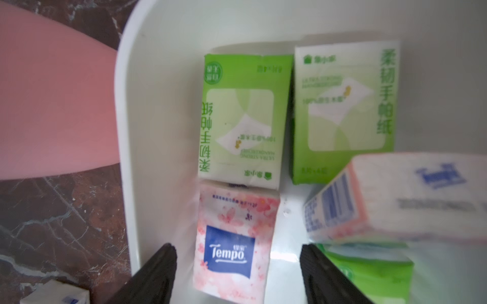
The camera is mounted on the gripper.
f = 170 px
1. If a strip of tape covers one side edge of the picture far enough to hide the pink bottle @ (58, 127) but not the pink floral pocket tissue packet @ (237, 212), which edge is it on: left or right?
left
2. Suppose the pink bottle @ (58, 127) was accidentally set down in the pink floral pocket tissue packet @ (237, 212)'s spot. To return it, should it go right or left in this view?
left
